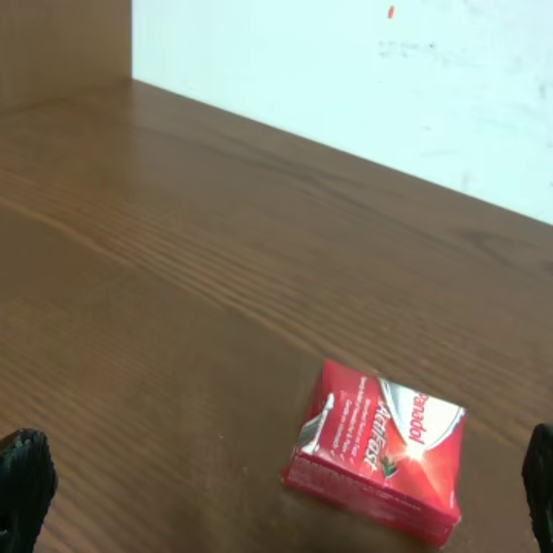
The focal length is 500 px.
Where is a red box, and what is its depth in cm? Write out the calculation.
Pixel: (377, 452)
Edges: (305, 421), (455, 478)
Span in pixels = √((455 − 305)² + (478 − 421)²) = 160 px
Real span ≈ 7.8 cm
Distance from the camera = focal length × real span / span in pixels = 500 × 7.8 / 160 = 24.4 cm
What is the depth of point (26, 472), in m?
0.086
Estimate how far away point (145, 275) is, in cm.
38.1
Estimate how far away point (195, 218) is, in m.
0.455
